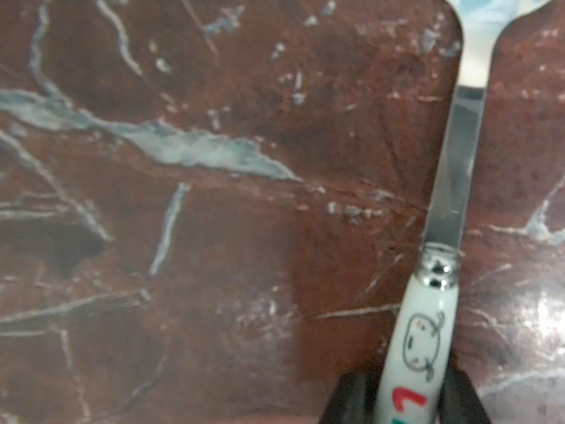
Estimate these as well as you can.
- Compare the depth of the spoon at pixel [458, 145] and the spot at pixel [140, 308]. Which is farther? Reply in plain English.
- That's the spot at pixel [140, 308].
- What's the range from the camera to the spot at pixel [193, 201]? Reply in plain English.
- Roughly 9.7 cm.
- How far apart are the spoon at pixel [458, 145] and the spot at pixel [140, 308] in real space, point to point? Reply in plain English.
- I get 7.9 cm.
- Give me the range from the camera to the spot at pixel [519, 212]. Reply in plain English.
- Roughly 7.8 cm.
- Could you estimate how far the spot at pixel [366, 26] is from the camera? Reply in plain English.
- Roughly 7.5 cm from the viewpoint.
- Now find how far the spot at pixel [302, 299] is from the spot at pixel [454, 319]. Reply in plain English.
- About 3.4 cm, straight-line.
